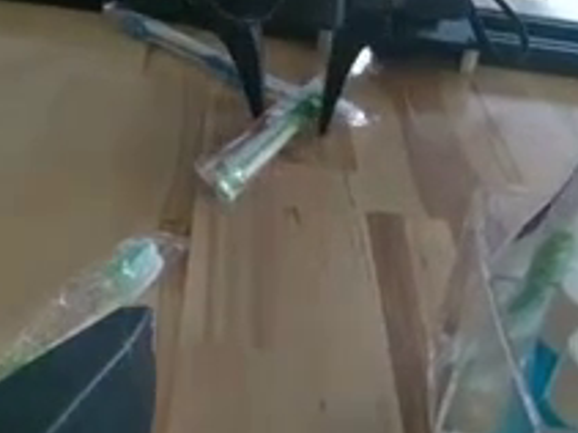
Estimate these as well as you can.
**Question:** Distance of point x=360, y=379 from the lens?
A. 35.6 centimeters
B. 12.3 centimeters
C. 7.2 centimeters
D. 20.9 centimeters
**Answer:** A.

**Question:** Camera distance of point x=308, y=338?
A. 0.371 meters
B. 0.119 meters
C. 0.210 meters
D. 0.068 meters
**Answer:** A.

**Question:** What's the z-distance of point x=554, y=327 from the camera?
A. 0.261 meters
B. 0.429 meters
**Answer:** A.

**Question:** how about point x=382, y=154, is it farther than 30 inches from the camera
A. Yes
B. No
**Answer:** B.

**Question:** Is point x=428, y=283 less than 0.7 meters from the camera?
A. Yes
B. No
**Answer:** A.

